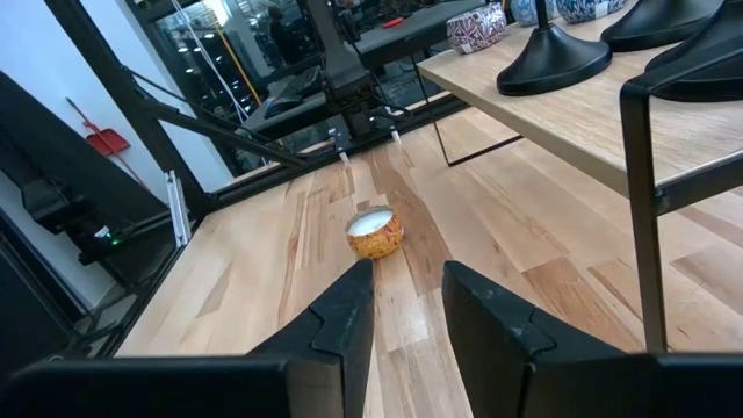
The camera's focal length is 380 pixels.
> After going 20 centimetres forward, am I still short of the patterned candle bowl seen at (373, 226)? Answer yes or no.
Yes
> Which way is the patterned candle bowl seen at (373, 226) from the gripper, left or right? Tell me briefly.
I'd say left.
